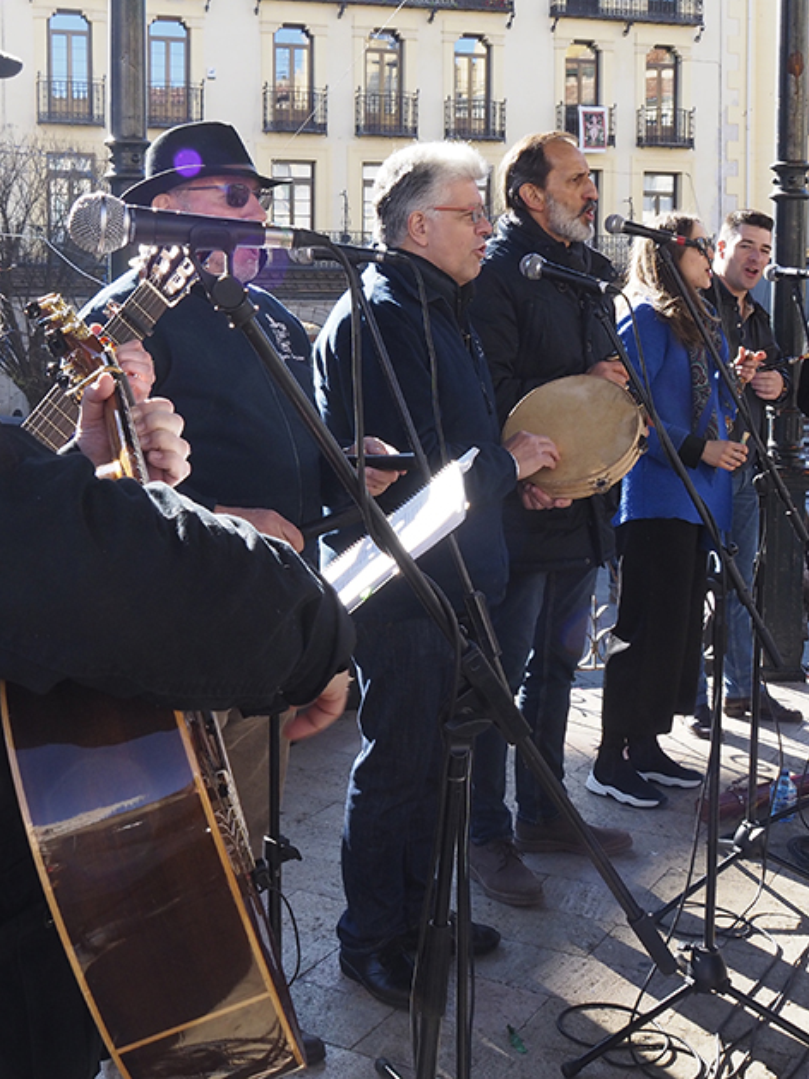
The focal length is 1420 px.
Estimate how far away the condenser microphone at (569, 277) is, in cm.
278.0
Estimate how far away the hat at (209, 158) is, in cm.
250.0
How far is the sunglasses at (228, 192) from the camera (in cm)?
240.0
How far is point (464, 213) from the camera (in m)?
2.857
